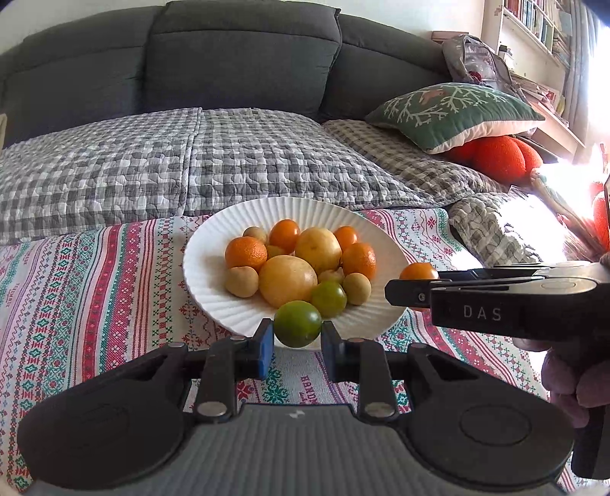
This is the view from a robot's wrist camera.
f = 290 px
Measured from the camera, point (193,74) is 64 centimeters away.
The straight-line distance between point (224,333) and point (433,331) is 19 centimeters.
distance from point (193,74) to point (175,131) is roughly 31 centimeters
